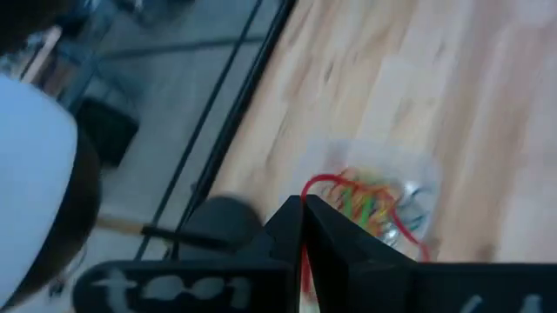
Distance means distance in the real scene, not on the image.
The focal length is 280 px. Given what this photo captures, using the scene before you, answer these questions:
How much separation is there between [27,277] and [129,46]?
391.6 cm

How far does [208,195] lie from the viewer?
49.4 centimetres

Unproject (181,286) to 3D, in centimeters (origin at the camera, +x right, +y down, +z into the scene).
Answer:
(-1.2, 1.6, 3.5)

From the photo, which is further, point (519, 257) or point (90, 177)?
point (519, 257)

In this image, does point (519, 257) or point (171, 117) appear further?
point (171, 117)

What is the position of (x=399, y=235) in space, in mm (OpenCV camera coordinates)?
(130, 82, 305)

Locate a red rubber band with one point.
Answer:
[323,177]

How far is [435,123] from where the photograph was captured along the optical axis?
0.332 meters

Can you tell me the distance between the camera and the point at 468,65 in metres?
0.337

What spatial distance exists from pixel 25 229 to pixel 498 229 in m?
0.380

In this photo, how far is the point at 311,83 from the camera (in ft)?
1.531

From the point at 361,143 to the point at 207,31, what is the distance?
8.785 feet

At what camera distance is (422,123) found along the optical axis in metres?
0.340

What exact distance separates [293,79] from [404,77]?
187 mm

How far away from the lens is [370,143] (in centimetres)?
36.7

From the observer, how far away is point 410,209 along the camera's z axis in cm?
30.9

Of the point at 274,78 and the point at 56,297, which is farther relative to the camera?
the point at 56,297

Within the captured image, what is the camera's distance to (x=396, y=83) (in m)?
0.380
